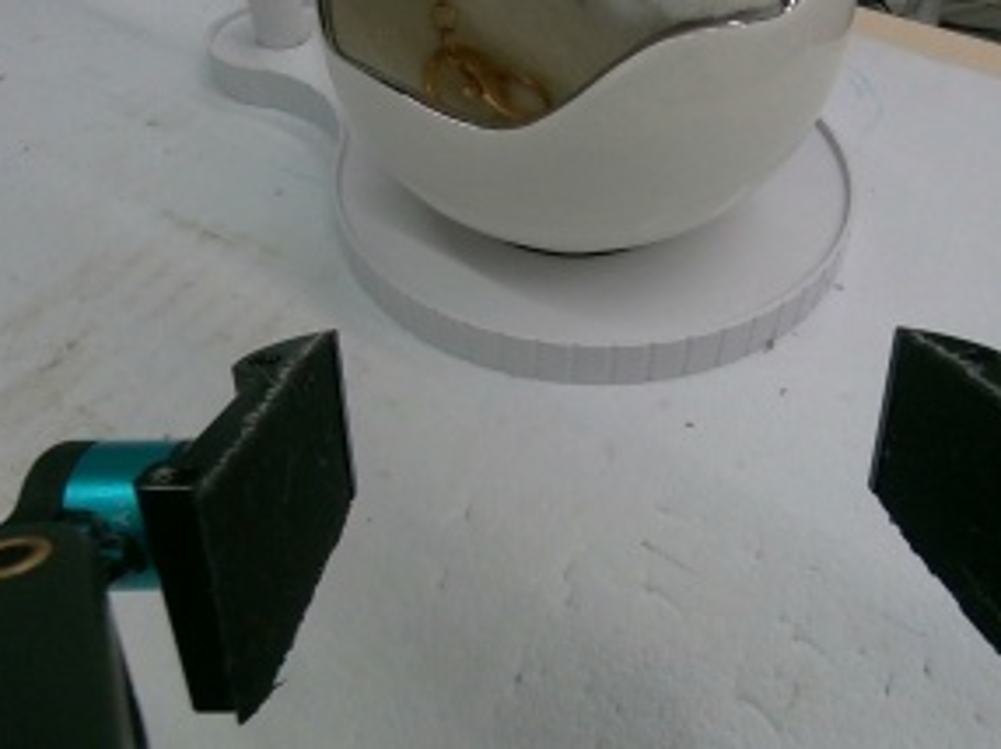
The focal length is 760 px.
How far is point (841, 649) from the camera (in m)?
0.16
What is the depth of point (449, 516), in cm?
18.2
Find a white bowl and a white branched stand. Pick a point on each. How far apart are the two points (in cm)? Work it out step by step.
White bowl: at (652, 148), depth ≈ 16.4 cm
White branched stand: at (649, 313), depth ≈ 20.8 cm
Gap across the image ≈ 3.0 cm
Depth gap = 20.8 - 16.4 = 4.4 cm
Total distance = sqrt(gap across the image^2 + depth gap^2) = sqrt(3.0^2 + 4.4^2) = 5.3 cm
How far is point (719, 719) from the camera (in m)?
0.15
